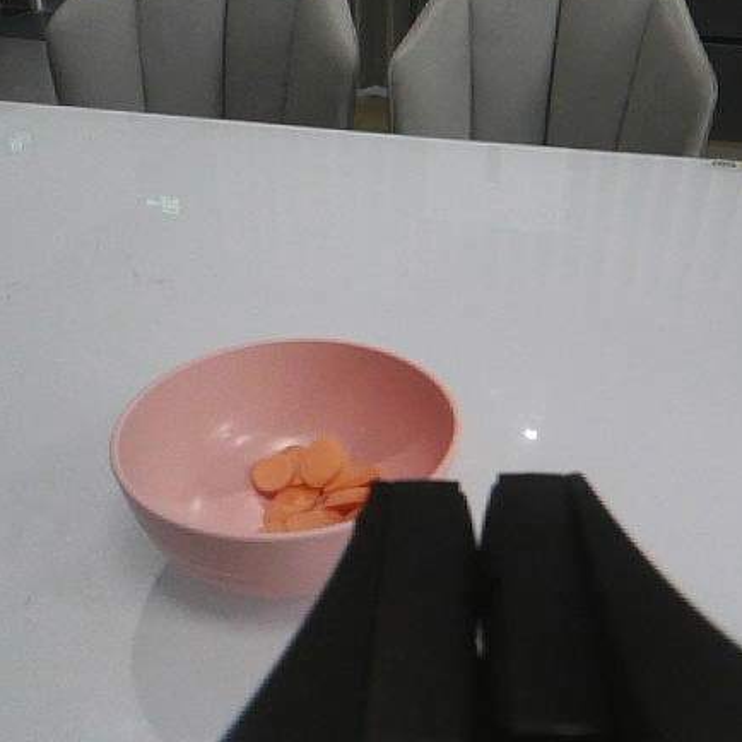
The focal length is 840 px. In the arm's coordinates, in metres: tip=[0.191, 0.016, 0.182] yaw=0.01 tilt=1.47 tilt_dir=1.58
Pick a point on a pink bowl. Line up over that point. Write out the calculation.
Pink bowl: at (192, 435)
Where the gripper would land: (480, 543)
Offset right in the picture ≈ -0.119 m
Offset up in the picture ≈ 0.213 m
Picture right, in the arm's axes = (cos(yaw), sin(yaw)) = (cos(0.01), sin(0.01)) = (1.000, 0.010)
Picture up, in the arm's axes = (-sin(yaw), cos(yaw)) = (-0.010, 1.000)
Move = offset right × picture right + offset up × picture up = -0.119 × (1.000, 0.010) + 0.213 × (-0.010, 1.000) = (-0.121, 0.212) m
Goal = tip + move = (0.191, 0.016) + (-0.121, 0.212) = (0.070, 0.228) m
Length of the move = √((-0.121)² + 0.212²) = 0.244 m
Lined up to begin with (within 0.02 m)? 0.244 ≥ 0.02, so no
